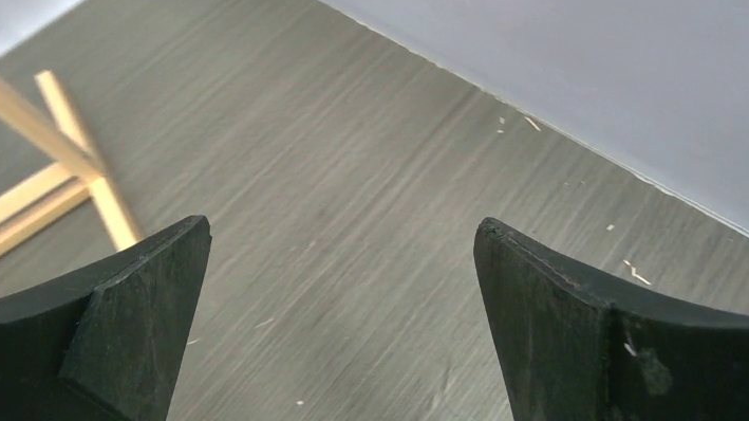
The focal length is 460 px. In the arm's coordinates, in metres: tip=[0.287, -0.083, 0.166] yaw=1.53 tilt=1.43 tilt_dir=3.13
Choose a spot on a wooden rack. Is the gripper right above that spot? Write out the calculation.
Wooden rack: pixel (12, 115)
Where the gripper would land: (380, 334)
Gap right in the picture ~ -0.202 m
Gap up in the picture ~ 0.105 m
Picture right, in the arm's axes = (cos(yaw), sin(yaw)) = (cos(1.53), sin(1.53)) = (0.041, 0.999)
Picture up, in the arm's axes = (-sin(yaw), cos(yaw)) = (-0.999, 0.041)
Move = gap right * picture right + gap up * picture up = -0.202 * (0.041, 0.999) + 0.105 * (-0.999, 0.041) = (-0.113, -0.197) m
Goal = tip + move = (0.287, -0.083) + (-0.113, -0.197) = (0.174, -0.280) m
Length of the move = sqrt((-0.113)**2 + (-0.197)**2) = 0.227 m
Lined up (within 0.02 m)? 0.227 >= 0.02, so no
